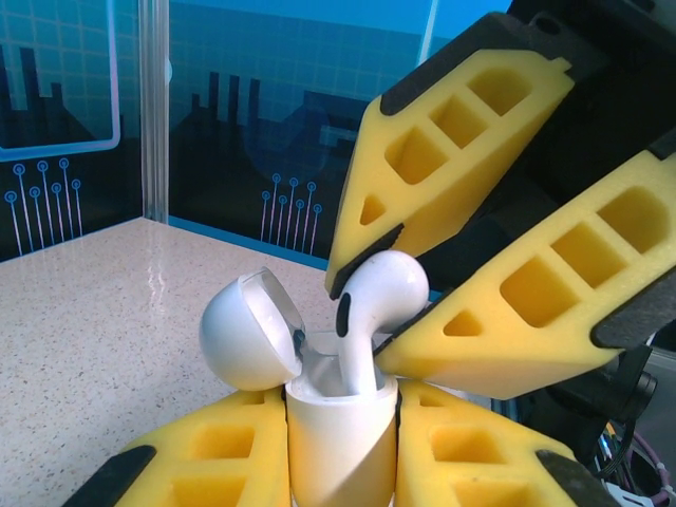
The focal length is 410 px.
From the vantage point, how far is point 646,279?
0.068m

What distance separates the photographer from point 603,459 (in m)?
0.424

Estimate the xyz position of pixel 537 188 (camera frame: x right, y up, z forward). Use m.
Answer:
(0.060, 0.019, 0.123)

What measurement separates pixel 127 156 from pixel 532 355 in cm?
88.4

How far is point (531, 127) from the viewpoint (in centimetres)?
8.6

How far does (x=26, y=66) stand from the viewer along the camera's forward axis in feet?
1.939

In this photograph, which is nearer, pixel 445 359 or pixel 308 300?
pixel 445 359

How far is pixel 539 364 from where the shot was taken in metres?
0.069

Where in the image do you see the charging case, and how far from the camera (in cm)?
(338, 449), 6.8 cm

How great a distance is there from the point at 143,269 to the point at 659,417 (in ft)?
2.450

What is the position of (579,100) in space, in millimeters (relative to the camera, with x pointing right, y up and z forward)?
(55, 35, 93)

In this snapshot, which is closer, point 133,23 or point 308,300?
point 308,300

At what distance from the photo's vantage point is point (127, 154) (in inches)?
31.54

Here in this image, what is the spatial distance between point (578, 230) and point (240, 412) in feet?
0.225

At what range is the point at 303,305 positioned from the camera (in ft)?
2.025

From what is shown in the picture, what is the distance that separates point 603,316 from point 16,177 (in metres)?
0.774

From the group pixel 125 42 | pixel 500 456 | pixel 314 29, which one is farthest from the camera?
pixel 125 42

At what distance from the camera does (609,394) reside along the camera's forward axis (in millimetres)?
349
